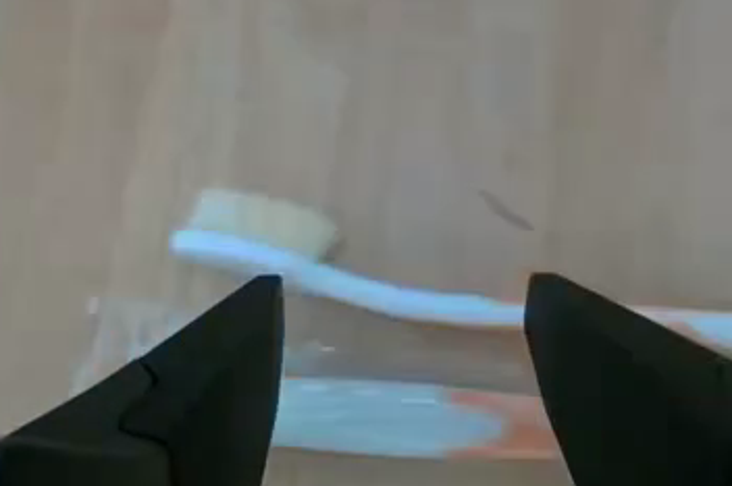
Projected onto the approach axis, the distance from the fingertips to the white toothbrush at (421, 298) comes to 3cm.
